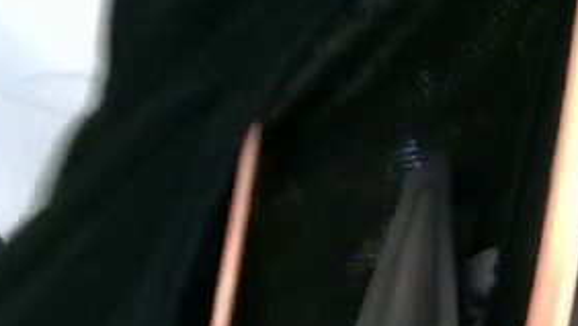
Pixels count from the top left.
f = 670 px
(1) How far back from the lens is the point at [3, 99]? In cm, please. Number only.
Solution: 114.9
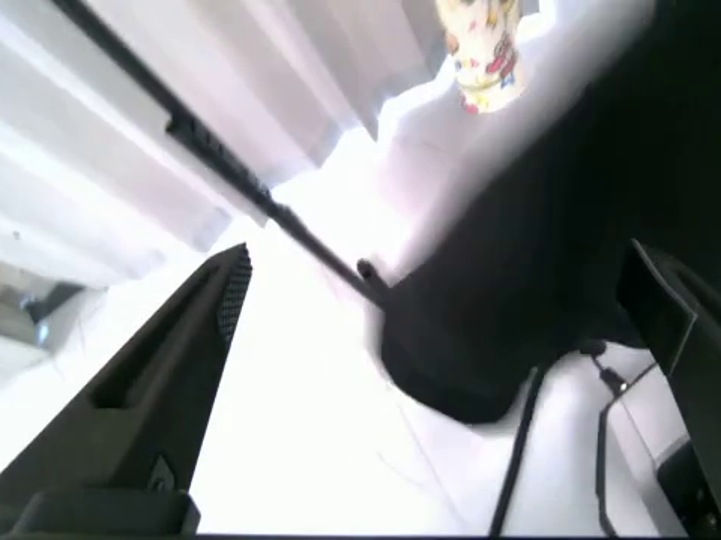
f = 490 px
(2) How far back from the lens is the point at [454, 509]? In cm, please. Number only.
Solution: 94.9
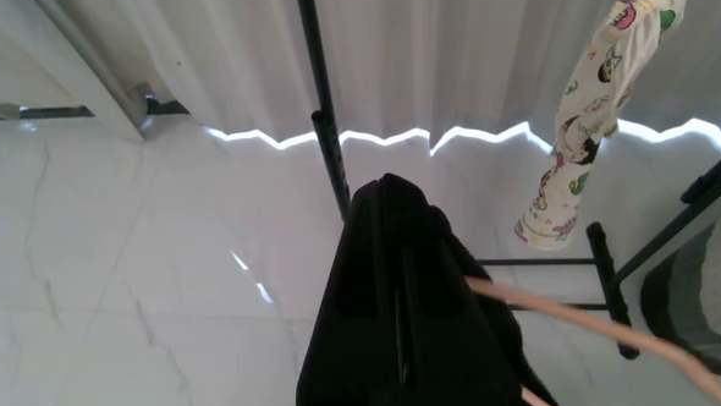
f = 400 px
(3) How far back from the lens is the point at [36, 165]? In cm, please. Number only.
Solution: 155.0
